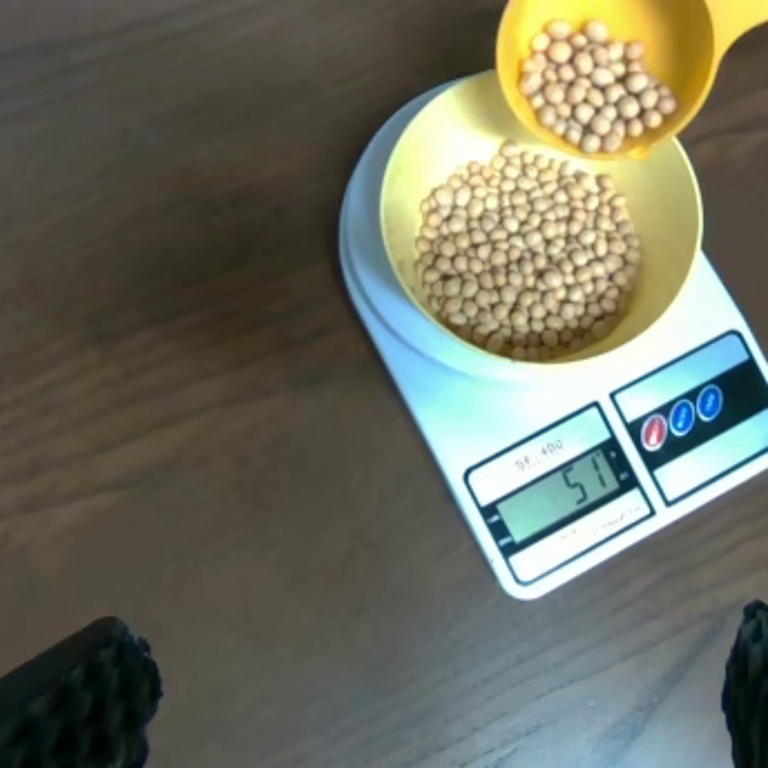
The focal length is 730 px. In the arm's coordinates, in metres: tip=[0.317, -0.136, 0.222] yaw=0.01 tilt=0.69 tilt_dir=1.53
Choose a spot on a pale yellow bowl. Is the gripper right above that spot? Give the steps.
Pale yellow bowl: pixel (465, 123)
Where the gripper would land: (417, 600)
Error right in the picture ≈ 0.016 m
Error up in the picture ≈ 0.186 m
Picture right, in the arm's axes = (cos(yaw), sin(yaw)) = (cos(0.01), sin(0.01)) = (1.000, 0.010)
Picture up, in the arm's axes = (-sin(yaw), cos(yaw)) = (-0.010, 1.000)
Move = error right * picture right + error up * picture up = 0.016 * (1.000, 0.010) + 0.186 * (-0.010, 1.000) = (0.014, 0.186) m
Target = tip + move = (0.317, -0.136) + (0.014, 0.186) = (0.331, 0.050) m
Length of the move = sqrt(0.014^2 + 0.186^2) = 0.187 m
Lined up (within 0.02 m)? 0.187 >= 0.02, so no
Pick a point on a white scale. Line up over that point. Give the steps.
White scale: pixel (579, 461)
Where the gripper would land: (417, 600)
Error right in the picture ≈ 0.069 m
Error up in the picture ≈ 0.059 m
Picture right, in the arm's axes = (cos(yaw), sin(yaw)) = (cos(0.01), sin(0.01)) = (1.000, 0.010)
Picture up, in the arm's axes = (-sin(yaw), cos(yaw)) = (-0.010, 1.000)
Move = error right * picture right + error up * picture up = 0.069 * (1.000, 0.010) + 0.059 * (-0.010, 1.000) = (0.068, 0.060) m
Target = tip + move = (0.317, -0.136) + (0.068, 0.060) = (0.385, -0.076) m
Length of the move = sqrt(0.068^2 + 0.060^2) = 0.091 m
Lined up before the move (within 0.02 m)? 0.091 >= 0.02, so no
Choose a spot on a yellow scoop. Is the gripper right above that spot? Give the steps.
Yellow scoop: pixel (688, 32)
Where the gripper would land: (417, 600)
Error right in the picture ≈ 0.074 m
Error up in the picture ≈ 0.161 m
Picture right, in the arm's axes = (cos(yaw), sin(yaw)) = (cos(0.01), sin(0.01)) = (1.000, 0.010)
Picture up, in the arm's axes = (-sin(yaw), cos(yaw)) = (-0.010, 1.000)
Move = error right * picture right + error up * picture up = 0.074 * (1.000, 0.010) + 0.161 * (-0.010, 1.000) = (0.072, 0.162) m
Target = tip + move = (0.317, -0.136) + (0.072, 0.162) = (0.389, 0.026) m
Length of the move = sqrt(0.072^2 + 0.162^2) = 0.177 m
Lined up (within 0.02 m)? 0.177 >= 0.02, so no
